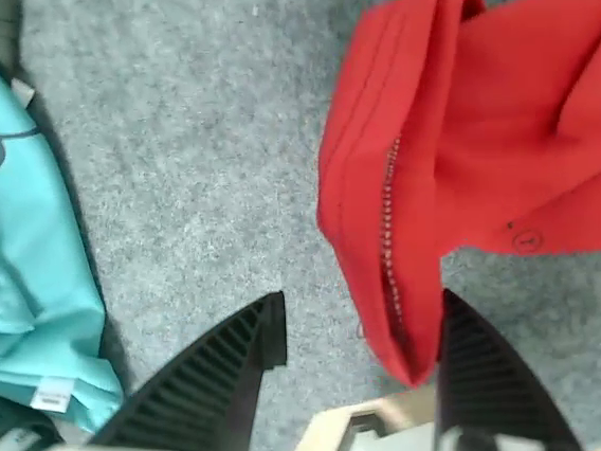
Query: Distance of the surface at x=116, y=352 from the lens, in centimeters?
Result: 24.1
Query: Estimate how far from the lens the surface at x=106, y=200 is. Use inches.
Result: 8.6
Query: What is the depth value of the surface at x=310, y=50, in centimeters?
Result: 19.4
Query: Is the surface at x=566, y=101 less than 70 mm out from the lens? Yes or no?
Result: No.
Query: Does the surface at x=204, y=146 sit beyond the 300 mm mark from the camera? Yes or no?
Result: No.
